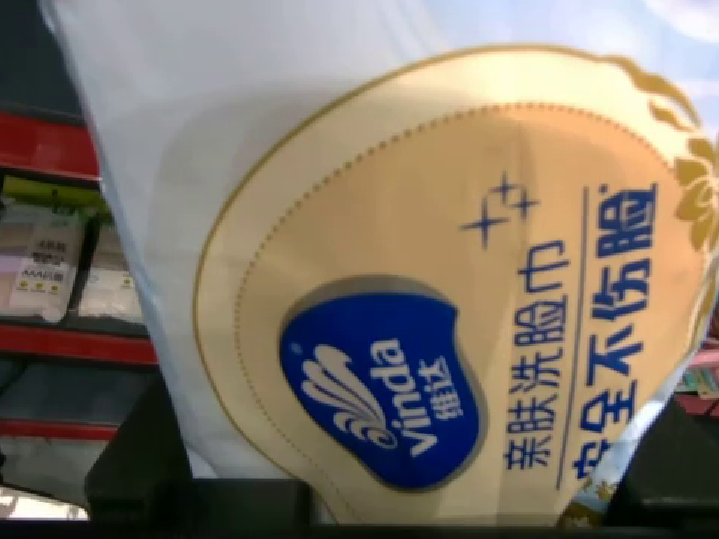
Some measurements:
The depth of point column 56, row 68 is 383 millimeters.
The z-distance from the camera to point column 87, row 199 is 774 millimeters.
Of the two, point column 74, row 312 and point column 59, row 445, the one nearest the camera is point column 74, row 312.
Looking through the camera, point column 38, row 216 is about 723 millimeters away.
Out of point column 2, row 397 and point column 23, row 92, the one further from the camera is point column 2, row 397.
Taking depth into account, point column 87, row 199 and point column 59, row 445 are 518 millimeters apart.
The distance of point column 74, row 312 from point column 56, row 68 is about 410 millimeters.
